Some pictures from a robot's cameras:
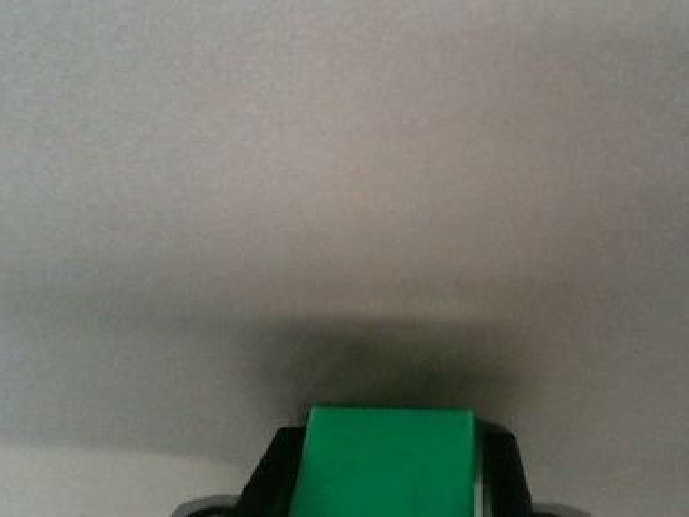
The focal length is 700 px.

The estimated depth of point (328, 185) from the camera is 12.6 centimeters.
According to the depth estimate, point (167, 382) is 16.0 centimeters from the camera.
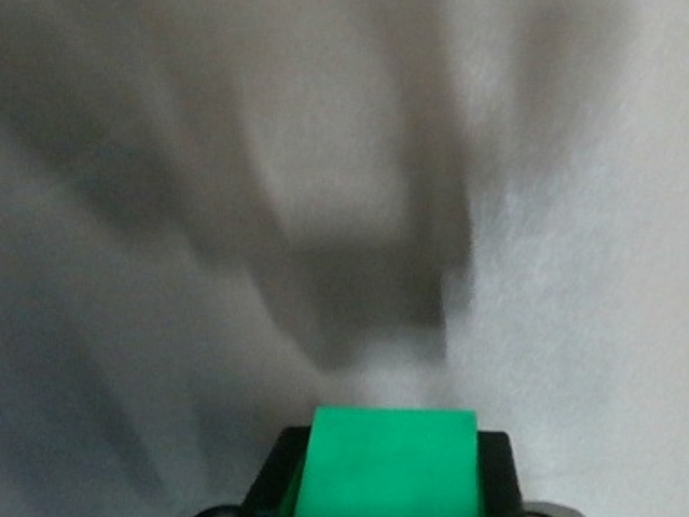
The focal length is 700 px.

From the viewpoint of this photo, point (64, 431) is 22.6 centimeters away.
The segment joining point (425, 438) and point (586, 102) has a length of 8.0 centimeters.
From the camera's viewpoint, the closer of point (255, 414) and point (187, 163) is point (187, 163).
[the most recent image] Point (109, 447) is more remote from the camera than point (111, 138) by 6.2 centimeters.
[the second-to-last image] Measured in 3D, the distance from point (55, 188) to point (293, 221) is 4.4 centimeters.
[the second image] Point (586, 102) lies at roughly 14.8 centimeters from the camera.
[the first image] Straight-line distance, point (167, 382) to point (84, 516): 5.8 centimeters.
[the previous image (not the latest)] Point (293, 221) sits 13.1 centimeters from the camera.
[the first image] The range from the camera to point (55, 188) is 13.5 centimeters.
